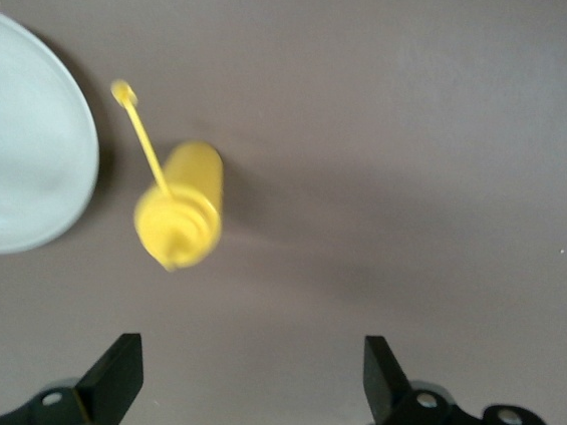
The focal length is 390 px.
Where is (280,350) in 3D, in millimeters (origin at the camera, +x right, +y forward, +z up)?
(-3, 437, -154)

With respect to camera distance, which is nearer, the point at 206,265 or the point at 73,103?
the point at 73,103

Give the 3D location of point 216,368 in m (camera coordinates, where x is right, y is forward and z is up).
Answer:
(-0.075, 0.438, -0.175)

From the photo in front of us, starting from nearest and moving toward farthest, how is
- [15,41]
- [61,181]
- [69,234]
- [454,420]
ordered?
[454,420] → [15,41] → [61,181] → [69,234]

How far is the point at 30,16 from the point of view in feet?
0.983

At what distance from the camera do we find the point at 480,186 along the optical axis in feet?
1.283

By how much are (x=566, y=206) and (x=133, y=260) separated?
17.80 inches

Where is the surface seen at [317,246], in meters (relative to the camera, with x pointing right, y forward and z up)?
(0.034, 0.395, -0.034)

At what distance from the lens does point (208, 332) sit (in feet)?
1.377

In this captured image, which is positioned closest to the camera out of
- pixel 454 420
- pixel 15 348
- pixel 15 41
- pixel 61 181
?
pixel 454 420

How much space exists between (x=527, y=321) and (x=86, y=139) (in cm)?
51.1

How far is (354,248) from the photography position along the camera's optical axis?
399 millimetres

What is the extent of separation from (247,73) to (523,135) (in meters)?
0.273

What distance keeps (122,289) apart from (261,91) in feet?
0.784

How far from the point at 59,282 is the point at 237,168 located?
21.1 centimetres

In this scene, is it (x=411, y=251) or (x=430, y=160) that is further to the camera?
(x=411, y=251)

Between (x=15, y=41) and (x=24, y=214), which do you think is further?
(x=24, y=214)

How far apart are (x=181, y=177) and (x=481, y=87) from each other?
28.6cm

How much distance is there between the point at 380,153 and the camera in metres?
0.367

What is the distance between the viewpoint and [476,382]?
48.5cm

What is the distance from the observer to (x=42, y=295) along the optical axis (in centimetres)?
38.6

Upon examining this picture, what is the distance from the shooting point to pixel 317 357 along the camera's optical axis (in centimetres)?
44.6

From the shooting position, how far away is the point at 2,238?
1.131ft
